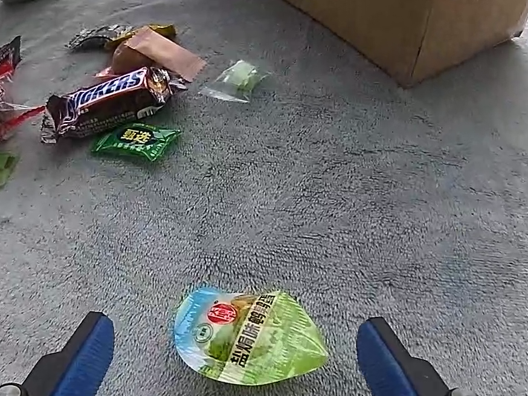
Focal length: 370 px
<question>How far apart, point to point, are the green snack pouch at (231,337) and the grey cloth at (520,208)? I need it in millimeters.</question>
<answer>Just about 153 millimeters.</answer>
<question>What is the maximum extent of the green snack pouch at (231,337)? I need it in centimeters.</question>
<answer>Looks like 4.9 centimeters.</answer>
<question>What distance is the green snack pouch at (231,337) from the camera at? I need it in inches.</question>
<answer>It's about 4.5 inches away.</answer>
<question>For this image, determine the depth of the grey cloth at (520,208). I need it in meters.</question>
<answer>It's 0.145 meters away.</answer>
